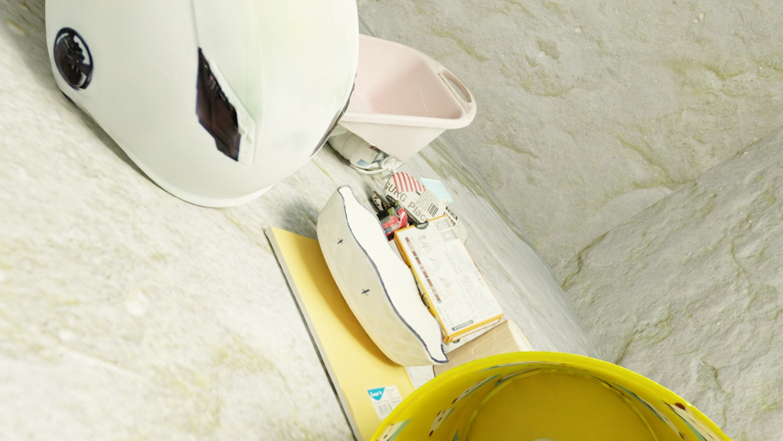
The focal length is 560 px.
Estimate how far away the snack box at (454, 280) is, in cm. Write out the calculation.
Edge pixels: (427, 221), (481, 330)
Real size ≈ 14.8 cm
Size in the image = √((481 − 427)² + (330 − 221)²) = 122 px
Distance from the camera = focal length × real size ÷ size in the image = 560 × 14.8 ÷ 122 = 67.9 cm
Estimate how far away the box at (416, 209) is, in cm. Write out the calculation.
Edge pixels: (371, 195), (467, 234)
Real size ≈ 16.0 cm
Size in the image = √((467 − 371)² + (234 − 195)²) = 104 px
Distance from the camera = focal length × real size ÷ size in the image = 560 × 16.0 ÷ 104 = 86.2 cm
